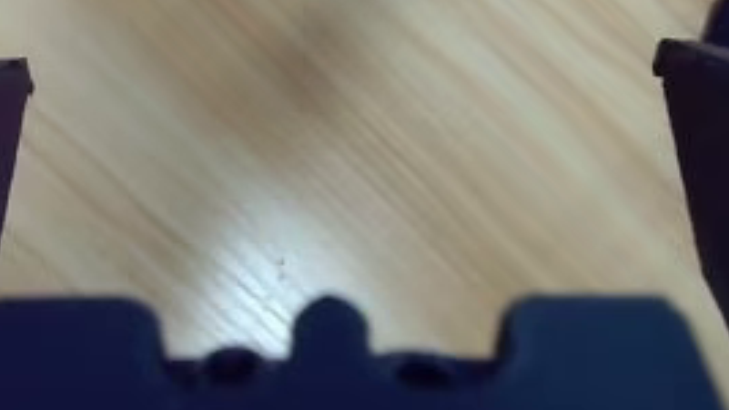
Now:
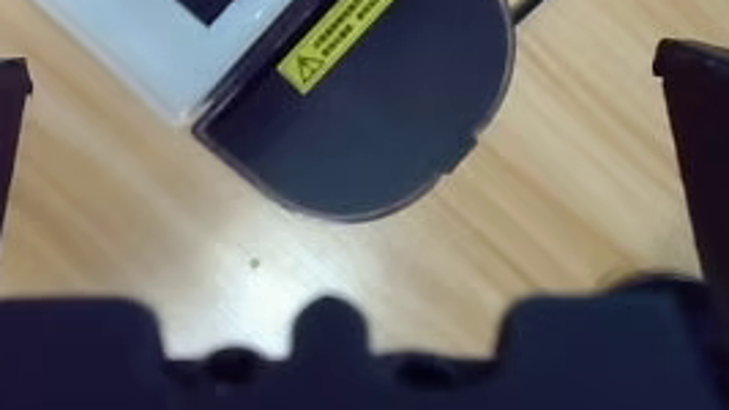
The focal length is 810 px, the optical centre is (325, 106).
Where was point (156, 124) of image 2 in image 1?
out of view
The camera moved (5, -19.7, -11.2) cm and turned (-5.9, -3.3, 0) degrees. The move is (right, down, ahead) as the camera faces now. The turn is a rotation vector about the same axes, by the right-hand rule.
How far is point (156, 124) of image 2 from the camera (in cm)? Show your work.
In image 1: out of view, so can't triangulate
Estimated depth ≈ 41.4 cm
